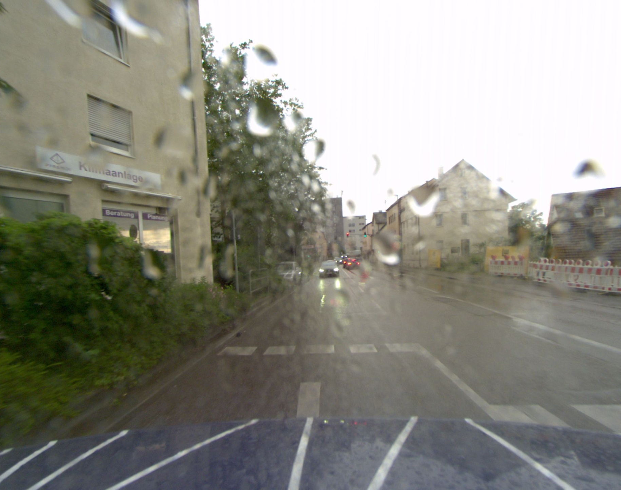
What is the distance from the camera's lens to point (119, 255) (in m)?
4.04

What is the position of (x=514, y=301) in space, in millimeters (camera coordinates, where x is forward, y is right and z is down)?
(18103, 12153, 3403)

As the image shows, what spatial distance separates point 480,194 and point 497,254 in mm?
15569

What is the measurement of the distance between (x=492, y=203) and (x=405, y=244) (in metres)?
11.6

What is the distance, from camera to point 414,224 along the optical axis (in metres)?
38.0

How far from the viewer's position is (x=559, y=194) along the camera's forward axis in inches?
1569

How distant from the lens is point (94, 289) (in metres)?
3.66

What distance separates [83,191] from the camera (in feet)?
25.7

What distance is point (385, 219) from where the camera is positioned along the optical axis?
65022 millimetres

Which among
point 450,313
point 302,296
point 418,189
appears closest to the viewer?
point 450,313

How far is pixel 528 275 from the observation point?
59.2 ft

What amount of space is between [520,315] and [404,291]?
26.3 feet

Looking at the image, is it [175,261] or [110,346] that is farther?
[175,261]

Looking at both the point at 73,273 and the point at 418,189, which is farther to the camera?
the point at 418,189

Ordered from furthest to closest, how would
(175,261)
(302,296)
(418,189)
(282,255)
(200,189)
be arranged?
(418,189), (282,255), (302,296), (200,189), (175,261)

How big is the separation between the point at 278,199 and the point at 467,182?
2277 cm

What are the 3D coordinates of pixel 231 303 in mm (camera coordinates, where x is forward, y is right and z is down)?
(7484, -1925, 1451)

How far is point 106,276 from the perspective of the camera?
3.85m

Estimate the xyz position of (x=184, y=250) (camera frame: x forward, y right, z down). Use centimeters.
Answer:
(1040, -423, 22)

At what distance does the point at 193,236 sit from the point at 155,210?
5.22ft

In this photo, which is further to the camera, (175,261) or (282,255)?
(282,255)

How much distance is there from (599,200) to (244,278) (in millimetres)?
44642

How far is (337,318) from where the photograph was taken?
8.89 meters
